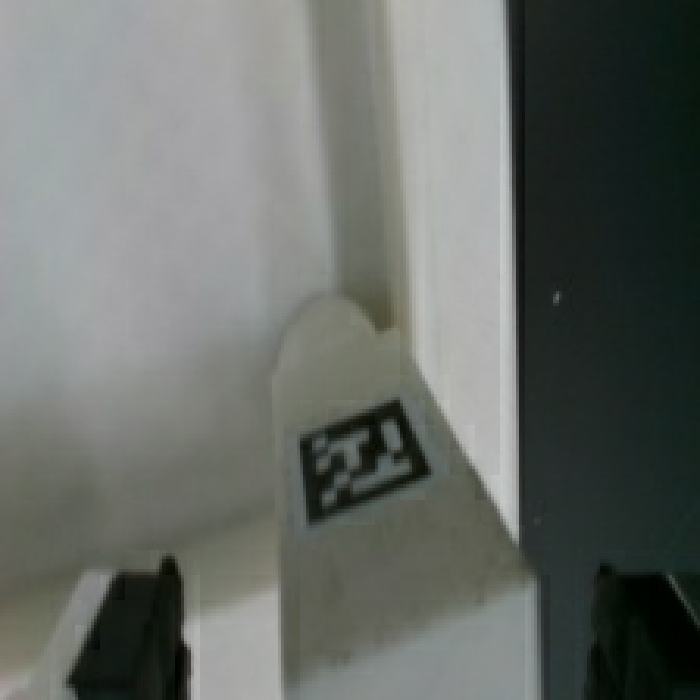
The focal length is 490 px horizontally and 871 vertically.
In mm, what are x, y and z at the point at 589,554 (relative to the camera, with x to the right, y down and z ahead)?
(84, 43, 178)

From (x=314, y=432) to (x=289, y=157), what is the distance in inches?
2.20

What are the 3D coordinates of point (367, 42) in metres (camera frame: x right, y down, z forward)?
(0.003, -0.046, 0.133)

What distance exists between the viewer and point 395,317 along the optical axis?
140 mm

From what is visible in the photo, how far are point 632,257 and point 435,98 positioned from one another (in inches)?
3.51

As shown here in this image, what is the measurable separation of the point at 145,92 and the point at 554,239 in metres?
0.121

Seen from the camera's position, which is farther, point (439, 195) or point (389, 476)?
point (439, 195)

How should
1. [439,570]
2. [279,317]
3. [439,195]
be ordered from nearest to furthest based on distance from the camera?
[439,570] < [439,195] < [279,317]

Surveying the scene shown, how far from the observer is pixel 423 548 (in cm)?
6.7

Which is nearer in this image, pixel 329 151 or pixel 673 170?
pixel 329 151

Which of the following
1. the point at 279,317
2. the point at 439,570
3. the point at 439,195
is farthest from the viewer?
the point at 279,317

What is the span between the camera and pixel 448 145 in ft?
0.378

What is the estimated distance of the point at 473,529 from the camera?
66 millimetres

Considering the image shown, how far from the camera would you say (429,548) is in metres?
0.066

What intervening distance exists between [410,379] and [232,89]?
6.7 centimetres

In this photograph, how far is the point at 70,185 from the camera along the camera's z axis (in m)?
0.126

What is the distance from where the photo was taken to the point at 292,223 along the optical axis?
0.137 m

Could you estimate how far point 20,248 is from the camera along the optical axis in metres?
0.126

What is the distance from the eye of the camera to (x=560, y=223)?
0.156 meters

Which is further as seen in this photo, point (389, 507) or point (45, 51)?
point (45, 51)

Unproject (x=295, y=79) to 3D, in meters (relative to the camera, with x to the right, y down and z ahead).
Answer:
(-0.016, -0.040, 0.132)

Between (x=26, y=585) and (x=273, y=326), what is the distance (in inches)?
3.18
